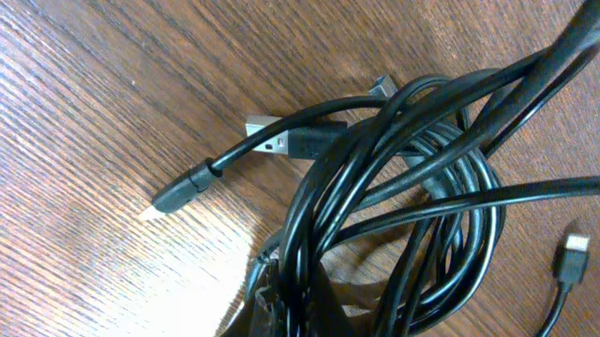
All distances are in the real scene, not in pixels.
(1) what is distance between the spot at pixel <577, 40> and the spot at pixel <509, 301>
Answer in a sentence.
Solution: A string stretched from the spot at pixel <577, 40> to the spot at pixel <509, 301> would measure 13.1 centimetres.
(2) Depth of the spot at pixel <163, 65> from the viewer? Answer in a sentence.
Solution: From the lens, the spot at pixel <163, 65> is about 8.7 centimetres away.
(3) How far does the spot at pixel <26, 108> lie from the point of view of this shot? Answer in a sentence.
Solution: From where the picture was taken, the spot at pixel <26, 108> is about 8.2 centimetres away.
